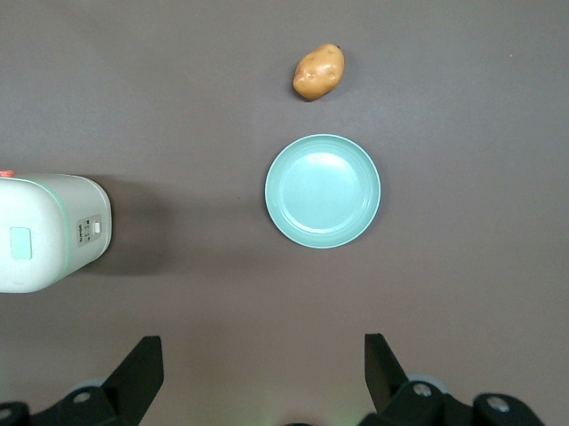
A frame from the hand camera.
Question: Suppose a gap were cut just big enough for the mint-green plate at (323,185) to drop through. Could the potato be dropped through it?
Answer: yes

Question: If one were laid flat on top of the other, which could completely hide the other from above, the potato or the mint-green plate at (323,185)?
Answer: the mint-green plate

